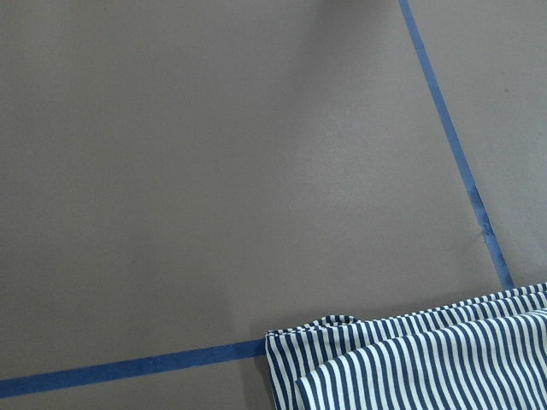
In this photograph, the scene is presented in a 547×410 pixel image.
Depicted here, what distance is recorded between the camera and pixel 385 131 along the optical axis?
327mm

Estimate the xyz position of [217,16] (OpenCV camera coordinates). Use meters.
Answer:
(-0.049, -0.167, 0.348)

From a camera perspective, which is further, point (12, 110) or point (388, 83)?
point (388, 83)

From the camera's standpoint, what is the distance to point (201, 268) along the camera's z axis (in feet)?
0.874

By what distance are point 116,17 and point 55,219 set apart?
0.182 m

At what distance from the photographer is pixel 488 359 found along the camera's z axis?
0.821 ft

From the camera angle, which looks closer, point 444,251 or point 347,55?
point 444,251

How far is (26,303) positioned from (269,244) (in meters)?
0.157

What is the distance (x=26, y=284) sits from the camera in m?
0.248

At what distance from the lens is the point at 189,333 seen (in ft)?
0.822

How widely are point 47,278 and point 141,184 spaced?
8.4cm

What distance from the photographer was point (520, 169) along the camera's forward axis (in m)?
0.333

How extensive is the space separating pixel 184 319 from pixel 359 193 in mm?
155

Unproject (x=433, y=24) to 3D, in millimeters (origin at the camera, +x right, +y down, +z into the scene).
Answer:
(153, -176, 381)

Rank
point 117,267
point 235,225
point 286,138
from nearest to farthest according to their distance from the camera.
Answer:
1. point 117,267
2. point 235,225
3. point 286,138

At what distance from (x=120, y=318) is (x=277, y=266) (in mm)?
105

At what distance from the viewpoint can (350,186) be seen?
0.997 ft

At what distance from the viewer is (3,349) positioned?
0.233m

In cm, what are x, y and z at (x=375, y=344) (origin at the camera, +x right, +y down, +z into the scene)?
(5.9, 8.0, 23.2)

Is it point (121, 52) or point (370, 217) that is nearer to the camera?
point (370, 217)

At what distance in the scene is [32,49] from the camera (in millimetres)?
310

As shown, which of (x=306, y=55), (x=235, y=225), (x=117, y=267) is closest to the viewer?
(x=117, y=267)

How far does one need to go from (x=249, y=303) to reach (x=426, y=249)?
135 mm
